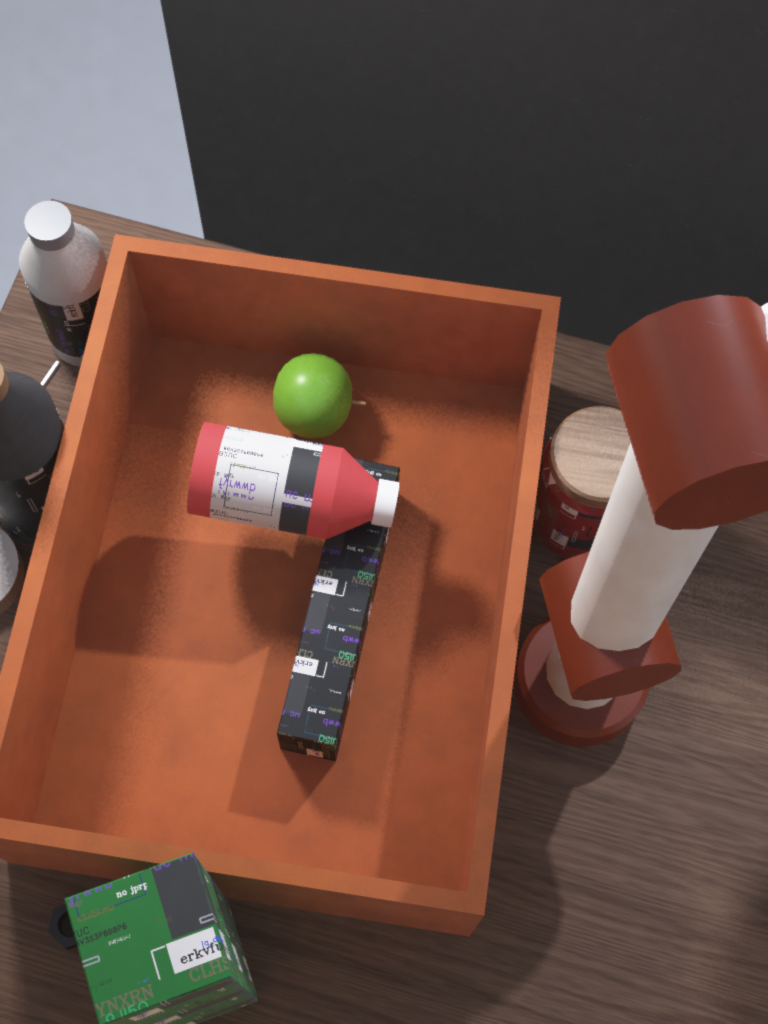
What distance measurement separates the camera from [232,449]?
917 mm

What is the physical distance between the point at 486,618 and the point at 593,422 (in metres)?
0.159

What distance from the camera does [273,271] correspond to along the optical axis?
958mm

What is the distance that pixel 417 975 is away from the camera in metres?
0.909

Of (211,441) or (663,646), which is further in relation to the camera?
(211,441)

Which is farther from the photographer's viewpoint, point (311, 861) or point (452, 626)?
point (452, 626)

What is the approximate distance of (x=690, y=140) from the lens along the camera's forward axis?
1.236 m

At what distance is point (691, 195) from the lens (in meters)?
1.304

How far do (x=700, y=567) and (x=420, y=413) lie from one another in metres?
0.227

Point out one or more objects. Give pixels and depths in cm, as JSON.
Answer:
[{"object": "box", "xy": [160, 947], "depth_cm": 71.8}]

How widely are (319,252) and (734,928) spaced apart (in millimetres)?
906

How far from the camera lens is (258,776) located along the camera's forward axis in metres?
0.951

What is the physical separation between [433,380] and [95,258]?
0.258 meters

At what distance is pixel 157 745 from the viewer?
3.142ft

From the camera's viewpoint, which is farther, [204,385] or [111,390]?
[204,385]

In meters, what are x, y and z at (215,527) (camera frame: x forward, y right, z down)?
(1.015, -0.118, 0.011)

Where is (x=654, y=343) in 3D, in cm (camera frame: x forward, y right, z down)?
(56.9, 10.6, -6.6)

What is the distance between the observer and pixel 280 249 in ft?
5.245
